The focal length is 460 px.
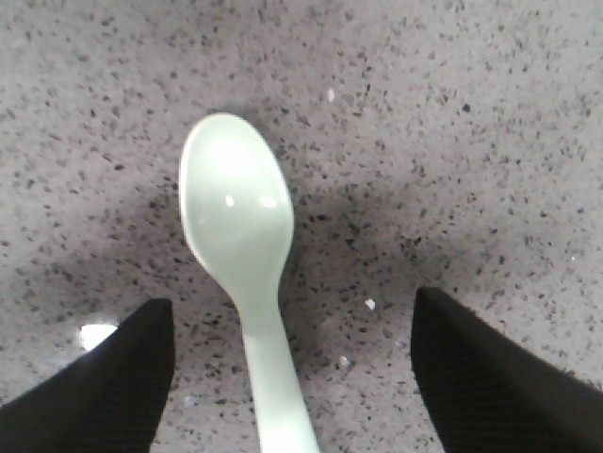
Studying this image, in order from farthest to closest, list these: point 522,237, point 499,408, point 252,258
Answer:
point 522,237, point 252,258, point 499,408

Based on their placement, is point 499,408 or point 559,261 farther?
point 559,261

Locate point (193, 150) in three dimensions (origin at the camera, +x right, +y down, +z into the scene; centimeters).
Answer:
(-2.8, -1.7, 13.8)

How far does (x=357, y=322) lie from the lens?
16.0 centimetres

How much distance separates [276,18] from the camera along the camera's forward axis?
15.0cm

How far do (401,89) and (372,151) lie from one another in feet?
0.075

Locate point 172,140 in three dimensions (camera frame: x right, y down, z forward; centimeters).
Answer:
(-3.7, -2.1, 14.9)

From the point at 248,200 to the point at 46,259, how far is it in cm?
6.6

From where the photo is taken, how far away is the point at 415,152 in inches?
6.26

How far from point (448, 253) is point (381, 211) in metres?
0.028

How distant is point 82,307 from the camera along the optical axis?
0.489ft

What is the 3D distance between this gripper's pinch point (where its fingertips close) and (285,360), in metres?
0.033

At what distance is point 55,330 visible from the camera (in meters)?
0.149

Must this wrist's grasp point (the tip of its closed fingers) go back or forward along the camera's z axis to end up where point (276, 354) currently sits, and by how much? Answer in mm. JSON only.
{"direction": "forward", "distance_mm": 26}

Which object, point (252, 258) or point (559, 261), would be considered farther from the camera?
point (559, 261)

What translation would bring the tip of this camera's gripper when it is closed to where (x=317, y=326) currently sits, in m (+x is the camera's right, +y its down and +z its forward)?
(0.009, 0.010, 0.038)

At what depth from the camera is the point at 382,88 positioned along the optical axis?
15.6 centimetres

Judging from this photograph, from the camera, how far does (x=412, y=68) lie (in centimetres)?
15.7

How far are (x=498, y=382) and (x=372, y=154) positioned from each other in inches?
3.64

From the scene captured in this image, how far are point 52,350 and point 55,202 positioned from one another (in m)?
0.047

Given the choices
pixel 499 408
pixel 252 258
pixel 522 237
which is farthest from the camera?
pixel 522 237

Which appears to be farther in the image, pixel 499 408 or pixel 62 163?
pixel 62 163

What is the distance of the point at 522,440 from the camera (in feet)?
0.224

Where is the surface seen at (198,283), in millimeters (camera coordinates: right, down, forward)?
(-30, 25, 153)

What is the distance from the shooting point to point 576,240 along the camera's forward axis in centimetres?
16.7

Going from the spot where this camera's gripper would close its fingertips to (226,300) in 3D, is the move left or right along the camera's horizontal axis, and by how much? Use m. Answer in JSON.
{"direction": "left", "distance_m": 0.021}

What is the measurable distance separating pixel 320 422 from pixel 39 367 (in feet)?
0.304
